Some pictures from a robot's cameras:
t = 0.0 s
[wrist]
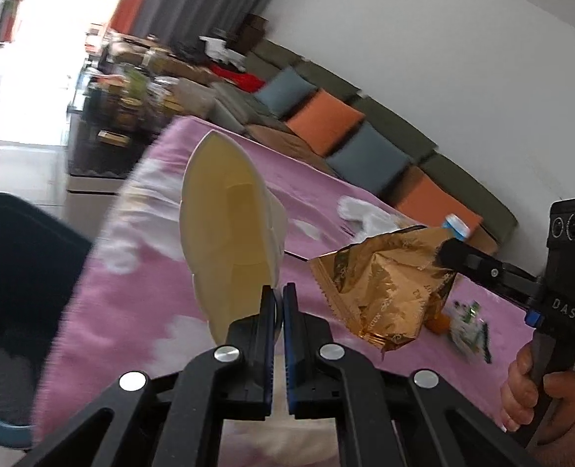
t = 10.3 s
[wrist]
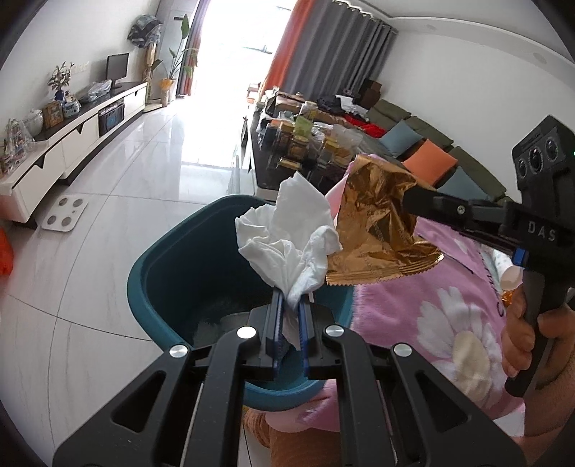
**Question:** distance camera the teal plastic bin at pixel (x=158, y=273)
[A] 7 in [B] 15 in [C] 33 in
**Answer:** A

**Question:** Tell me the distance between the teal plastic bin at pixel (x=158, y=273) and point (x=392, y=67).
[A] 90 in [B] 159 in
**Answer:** B

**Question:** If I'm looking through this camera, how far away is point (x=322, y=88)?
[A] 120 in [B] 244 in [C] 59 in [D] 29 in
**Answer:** A

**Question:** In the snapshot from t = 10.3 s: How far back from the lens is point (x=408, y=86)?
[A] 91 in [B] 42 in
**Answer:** A

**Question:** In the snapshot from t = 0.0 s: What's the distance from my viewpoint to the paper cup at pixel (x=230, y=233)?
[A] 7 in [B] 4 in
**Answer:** B

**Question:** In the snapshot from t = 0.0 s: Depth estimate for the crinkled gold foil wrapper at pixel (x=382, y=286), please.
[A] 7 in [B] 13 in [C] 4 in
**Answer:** A

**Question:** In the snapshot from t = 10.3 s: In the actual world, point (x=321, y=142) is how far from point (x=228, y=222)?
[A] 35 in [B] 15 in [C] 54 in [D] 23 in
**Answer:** A

